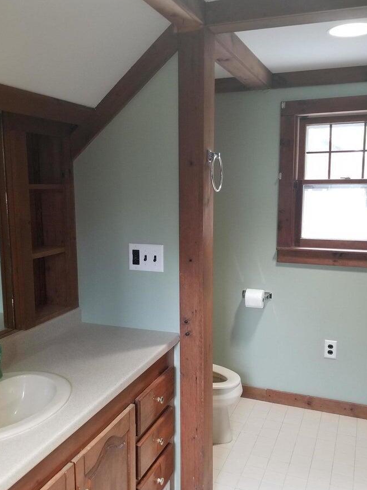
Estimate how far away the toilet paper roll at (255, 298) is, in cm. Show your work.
Endpoints: (244, 298), (264, 298)
Physical size ≈ 13.3 cm
Size in pixels = 264 - 244 = 20 px
Focal length ≈ 430 px
Depth = focal length * physical size / size in pixels = 430 * 13.3 / 20 = 285.9 cm
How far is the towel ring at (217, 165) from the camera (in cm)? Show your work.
Endpoints: (211, 150), (218, 193)
Physical size ≈ 16.6 cm
Size in pixels = sqrt((218 - 211)^2 + (193 - 150)^2) = 44 px
Depth = focal length * physical size / size in pixels = 430 * 16.6 / 44 = 162.2 cm
